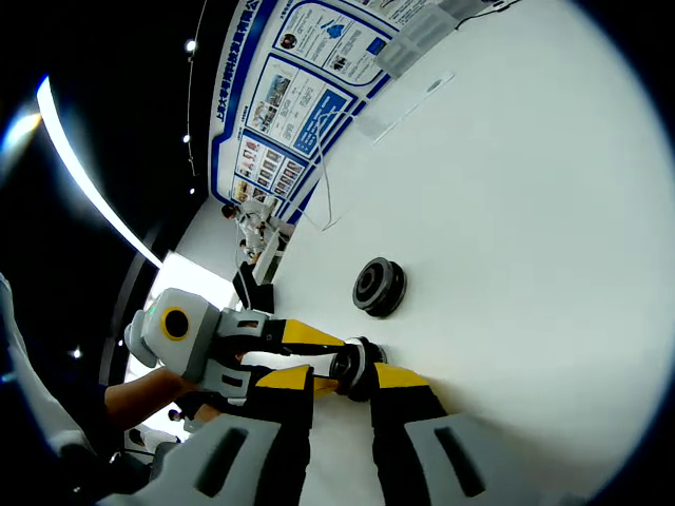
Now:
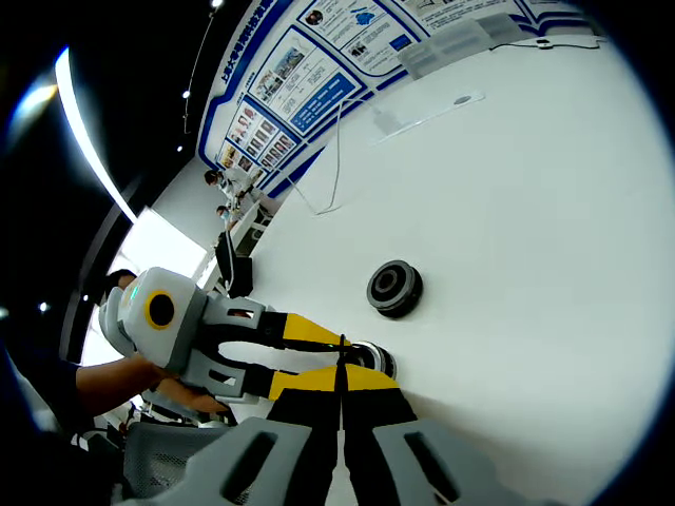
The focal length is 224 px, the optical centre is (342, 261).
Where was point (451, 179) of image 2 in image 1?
[428, 166]
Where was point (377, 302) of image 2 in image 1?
[360, 302]
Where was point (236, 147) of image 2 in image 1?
[247, 180]
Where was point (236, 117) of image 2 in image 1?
[240, 152]
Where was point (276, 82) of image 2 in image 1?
[271, 111]
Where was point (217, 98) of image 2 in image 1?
[218, 137]
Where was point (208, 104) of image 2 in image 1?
[210, 144]
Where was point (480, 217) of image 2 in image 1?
[456, 195]
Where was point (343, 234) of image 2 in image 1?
[341, 245]
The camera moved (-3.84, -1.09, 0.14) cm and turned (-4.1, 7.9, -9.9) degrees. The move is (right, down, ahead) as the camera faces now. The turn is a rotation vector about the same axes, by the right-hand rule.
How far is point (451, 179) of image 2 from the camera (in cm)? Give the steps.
In image 1: (428, 166)
Lens distortion: too large to triangulate
Depth by eye ~ 20.3 cm
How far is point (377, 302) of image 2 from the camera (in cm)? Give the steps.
In image 1: (360, 302)
Lens distortion: small
Without the rotation = (360, 302) rotated by (4.1, -7.9, 9.9) degrees = (323, 285)
Shift in x = 323 - 377 = -54 px
Pixels from centre = 323 - 342 = -19 px
Depth = (focal length * move right - pixels from centre * move ahead) / shift = (224 * (-3.84) - (-19) * 0.14) / (-54) = (-860.16 - (-2.66)) / (-54) = -857.5 / (-54) = 15.9 cm
